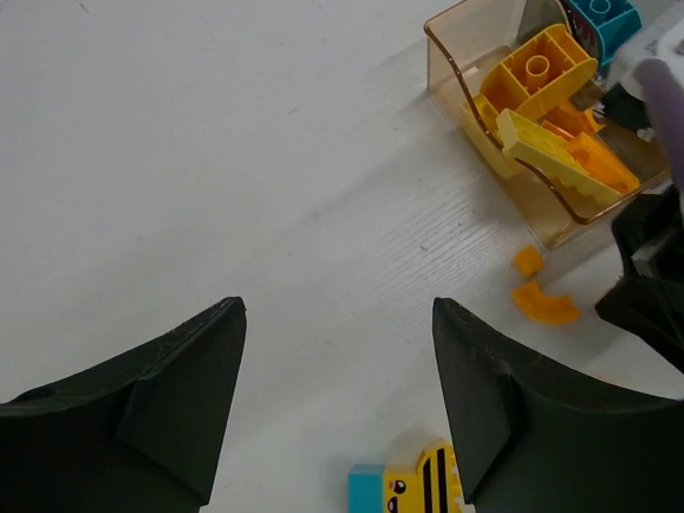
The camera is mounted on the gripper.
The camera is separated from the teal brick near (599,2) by 12 inches.
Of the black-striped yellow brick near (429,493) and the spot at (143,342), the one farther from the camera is the spot at (143,342).
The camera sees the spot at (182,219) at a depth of 14 inches.
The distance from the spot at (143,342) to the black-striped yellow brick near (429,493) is 8 inches.
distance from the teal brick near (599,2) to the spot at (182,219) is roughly 13 inches
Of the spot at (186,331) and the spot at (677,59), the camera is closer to the spot at (186,331).
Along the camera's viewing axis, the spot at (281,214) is 13 inches out.
